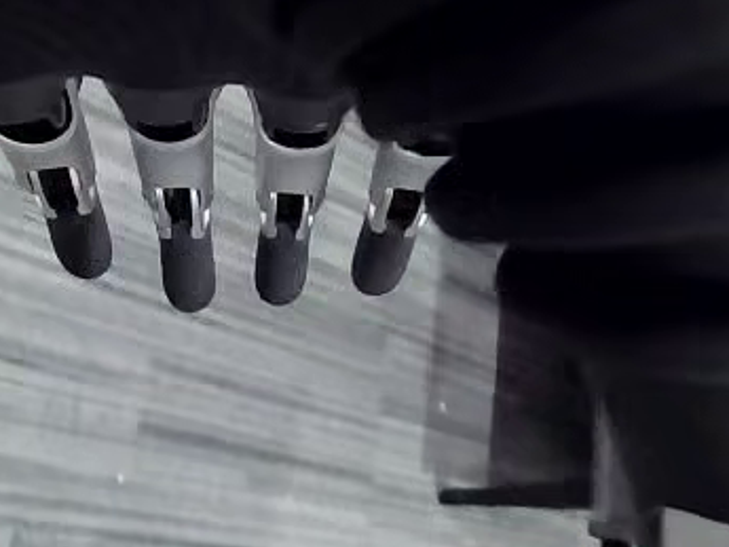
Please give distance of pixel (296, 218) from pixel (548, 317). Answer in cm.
about 9.5 cm
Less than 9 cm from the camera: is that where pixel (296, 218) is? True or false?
false
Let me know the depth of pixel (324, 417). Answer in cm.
about 72.1 cm
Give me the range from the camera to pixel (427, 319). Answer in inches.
about 33.3 in
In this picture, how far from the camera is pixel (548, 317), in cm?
about 8.7 cm
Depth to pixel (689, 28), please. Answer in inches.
about 2.2 in
